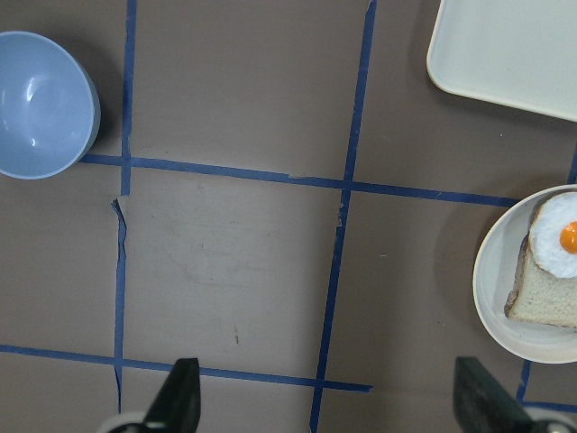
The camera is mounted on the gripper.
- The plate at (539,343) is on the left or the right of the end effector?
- right
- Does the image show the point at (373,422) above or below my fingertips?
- below
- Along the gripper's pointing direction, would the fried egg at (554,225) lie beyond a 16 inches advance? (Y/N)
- N
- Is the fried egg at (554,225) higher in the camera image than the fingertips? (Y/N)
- Y
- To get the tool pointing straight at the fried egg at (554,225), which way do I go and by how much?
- right 10.2 inches, then up 0.8 inches
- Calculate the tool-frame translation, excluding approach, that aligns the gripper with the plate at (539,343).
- right 10.7 inches, then down 4.7 inches
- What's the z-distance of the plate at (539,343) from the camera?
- 18.7 inches
